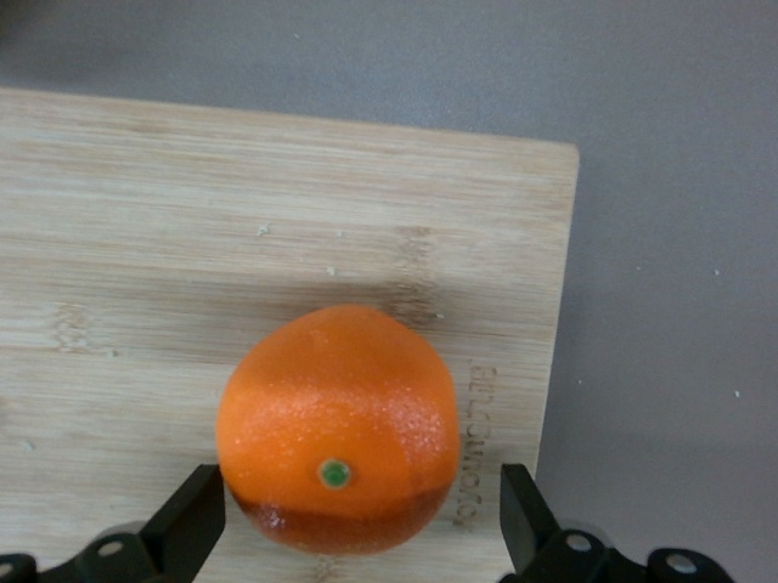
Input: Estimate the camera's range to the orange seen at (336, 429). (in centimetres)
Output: 11.9 centimetres
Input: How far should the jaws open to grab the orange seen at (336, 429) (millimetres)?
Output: 69 millimetres
